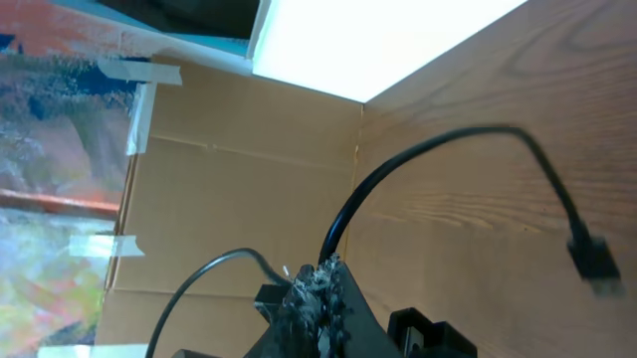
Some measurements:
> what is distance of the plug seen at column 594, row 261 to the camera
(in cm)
34.7 cm
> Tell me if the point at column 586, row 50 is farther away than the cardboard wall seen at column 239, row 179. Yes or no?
No
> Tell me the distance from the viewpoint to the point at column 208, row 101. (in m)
0.863 m
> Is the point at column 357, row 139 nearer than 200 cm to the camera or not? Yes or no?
Yes
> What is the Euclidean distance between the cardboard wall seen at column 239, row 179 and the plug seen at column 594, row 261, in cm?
73.4 cm
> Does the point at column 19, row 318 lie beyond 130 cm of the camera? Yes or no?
No
